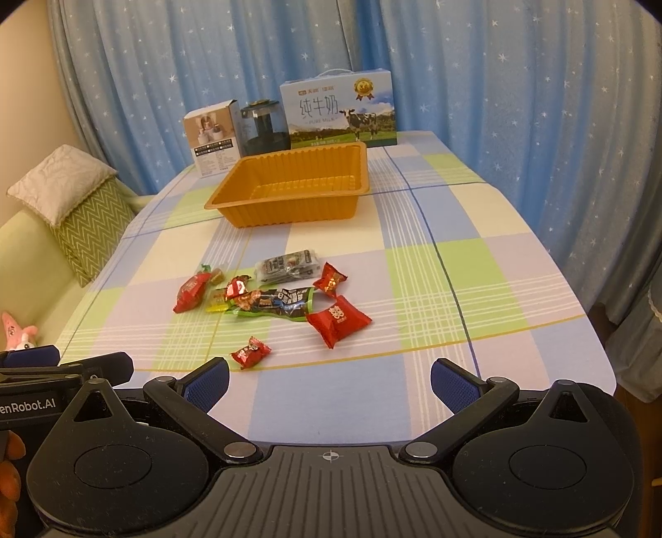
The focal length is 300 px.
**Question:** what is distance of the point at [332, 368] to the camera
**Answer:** 12.0 inches

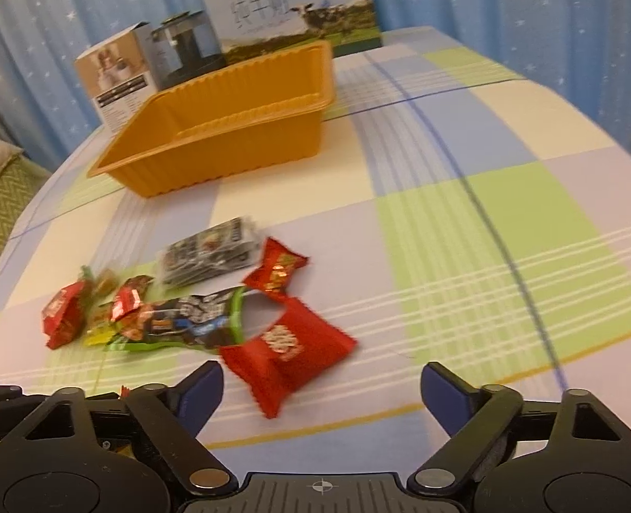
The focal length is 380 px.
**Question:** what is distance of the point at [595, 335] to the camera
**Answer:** 6.5 inches

